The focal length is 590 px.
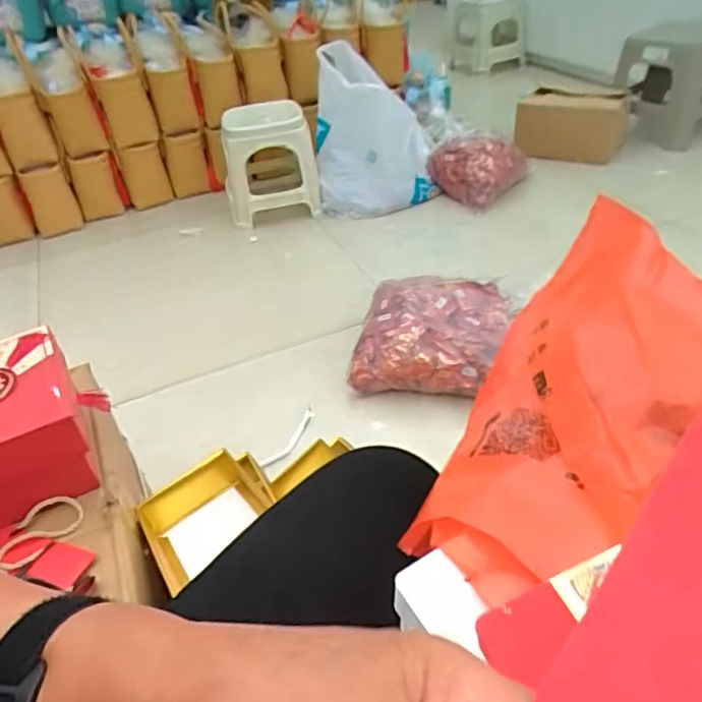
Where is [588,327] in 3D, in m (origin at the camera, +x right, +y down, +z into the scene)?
(0.142, -0.014, 0.355)

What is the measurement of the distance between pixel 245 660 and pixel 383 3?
185.6 centimetres

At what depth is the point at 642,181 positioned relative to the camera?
1.515 m

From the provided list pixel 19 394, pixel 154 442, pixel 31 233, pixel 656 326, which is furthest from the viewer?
pixel 31 233

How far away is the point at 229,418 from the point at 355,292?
386mm

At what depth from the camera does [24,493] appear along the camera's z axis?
0.601m

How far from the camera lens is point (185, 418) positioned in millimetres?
1198

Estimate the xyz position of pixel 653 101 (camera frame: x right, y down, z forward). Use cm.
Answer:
(91.7, -75.7, 180.2)

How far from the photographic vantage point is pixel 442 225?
153.0 cm

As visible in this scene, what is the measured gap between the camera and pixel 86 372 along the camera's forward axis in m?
0.816

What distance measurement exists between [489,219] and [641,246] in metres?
1.193

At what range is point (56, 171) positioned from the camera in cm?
177.5

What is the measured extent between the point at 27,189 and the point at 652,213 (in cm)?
174.8

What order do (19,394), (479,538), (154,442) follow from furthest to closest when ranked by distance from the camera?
1. (154,442)
2. (19,394)
3. (479,538)

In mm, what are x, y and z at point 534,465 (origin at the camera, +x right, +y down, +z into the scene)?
(100, 63, 325)

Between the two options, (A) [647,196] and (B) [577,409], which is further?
(A) [647,196]

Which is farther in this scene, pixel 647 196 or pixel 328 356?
pixel 647 196

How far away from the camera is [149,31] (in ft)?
5.240

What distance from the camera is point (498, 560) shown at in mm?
287

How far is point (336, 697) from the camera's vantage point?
0.158 meters

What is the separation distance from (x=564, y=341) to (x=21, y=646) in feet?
1.030

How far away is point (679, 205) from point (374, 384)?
3.087 ft

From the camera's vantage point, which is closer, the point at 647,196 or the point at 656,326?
the point at 656,326
